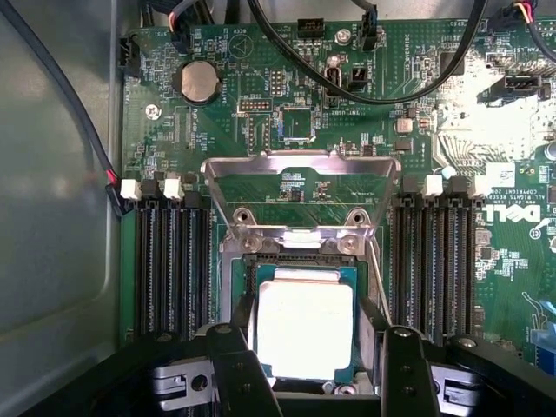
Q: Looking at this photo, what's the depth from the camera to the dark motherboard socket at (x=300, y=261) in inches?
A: Approx. 6.3in
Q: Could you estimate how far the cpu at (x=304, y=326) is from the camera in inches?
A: Approx. 5.5in
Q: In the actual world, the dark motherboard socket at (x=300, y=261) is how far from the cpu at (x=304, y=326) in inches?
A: Approx. 1.2in
